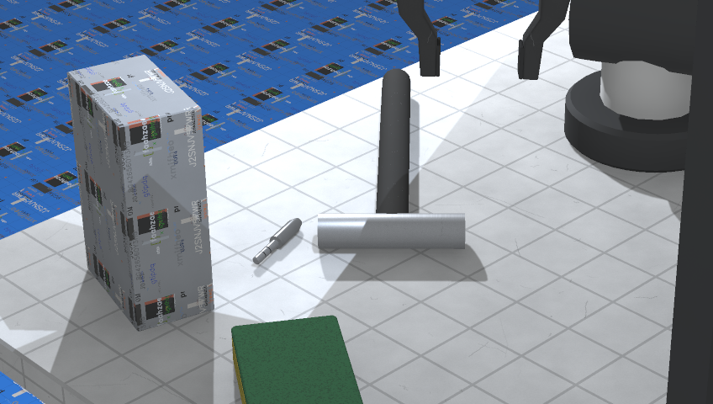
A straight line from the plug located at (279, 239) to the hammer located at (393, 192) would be 10 centimetres long.
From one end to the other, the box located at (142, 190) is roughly 19 centimetres.
